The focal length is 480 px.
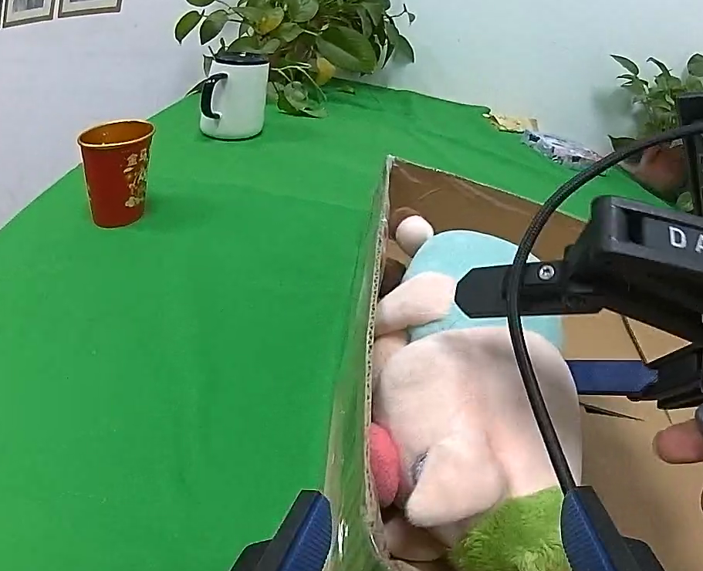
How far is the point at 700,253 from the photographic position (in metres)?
0.119

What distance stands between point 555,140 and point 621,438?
3.650 feet

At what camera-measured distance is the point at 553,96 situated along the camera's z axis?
3.875ft

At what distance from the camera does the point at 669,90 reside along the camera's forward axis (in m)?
1.017

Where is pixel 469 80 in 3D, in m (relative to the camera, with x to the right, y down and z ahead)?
(0.286, -0.562, 1.179)

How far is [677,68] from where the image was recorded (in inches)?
41.21

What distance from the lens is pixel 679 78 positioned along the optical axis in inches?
41.49

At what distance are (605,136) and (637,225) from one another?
1.343m

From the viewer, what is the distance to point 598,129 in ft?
3.994

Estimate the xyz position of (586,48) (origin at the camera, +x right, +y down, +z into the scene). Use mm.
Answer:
(586, -680, 1077)

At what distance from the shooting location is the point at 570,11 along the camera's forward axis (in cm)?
102.1

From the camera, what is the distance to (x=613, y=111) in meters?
1.175

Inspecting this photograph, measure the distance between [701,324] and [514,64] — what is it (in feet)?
3.942

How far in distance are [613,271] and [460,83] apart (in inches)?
47.16

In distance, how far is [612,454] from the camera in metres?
0.298

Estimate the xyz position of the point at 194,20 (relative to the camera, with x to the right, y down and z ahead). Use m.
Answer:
(-0.408, -0.651, 0.996)

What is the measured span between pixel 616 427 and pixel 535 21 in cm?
112.5
